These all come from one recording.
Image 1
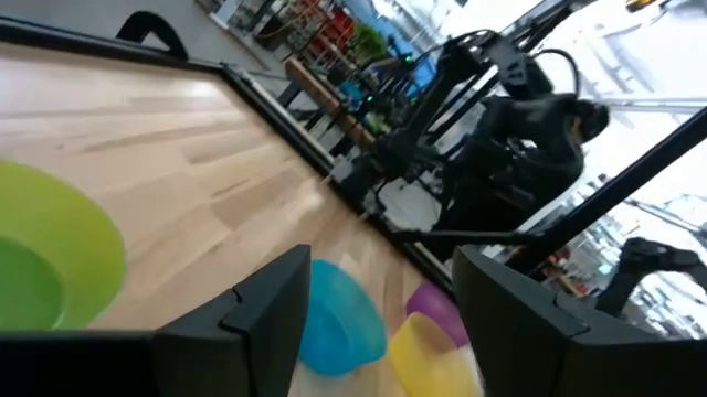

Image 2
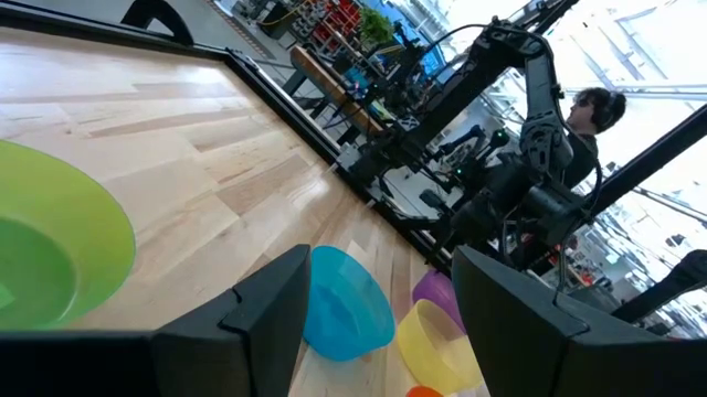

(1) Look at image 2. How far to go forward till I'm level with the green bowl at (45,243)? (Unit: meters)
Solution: About 0.102 meters.
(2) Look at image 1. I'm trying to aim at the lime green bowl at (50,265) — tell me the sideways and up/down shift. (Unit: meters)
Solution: Move the gripper 0.204 meters left and 0.059 meters down.
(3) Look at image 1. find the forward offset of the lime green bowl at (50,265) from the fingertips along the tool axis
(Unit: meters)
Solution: About 0.100 meters.
